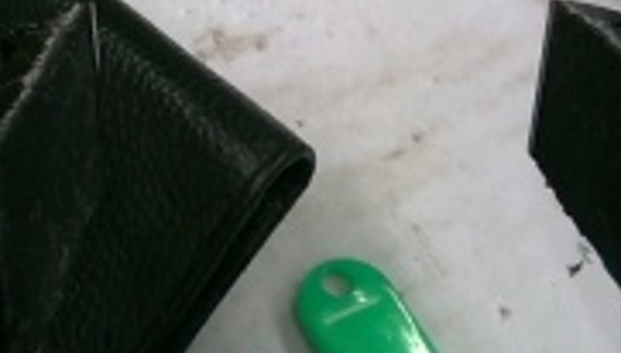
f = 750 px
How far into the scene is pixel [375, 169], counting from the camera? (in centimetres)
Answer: Looks like 18.7 cm.
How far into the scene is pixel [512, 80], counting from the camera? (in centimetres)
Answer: Looks like 19.8 cm.
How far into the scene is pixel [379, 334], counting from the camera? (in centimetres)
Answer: Looks like 15.9 cm.
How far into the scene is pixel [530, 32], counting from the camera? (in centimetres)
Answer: Looks like 20.6 cm.
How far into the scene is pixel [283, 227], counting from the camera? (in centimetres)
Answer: Looks like 18.1 cm.
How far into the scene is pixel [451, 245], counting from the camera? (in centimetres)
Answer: Looks like 17.4 cm.
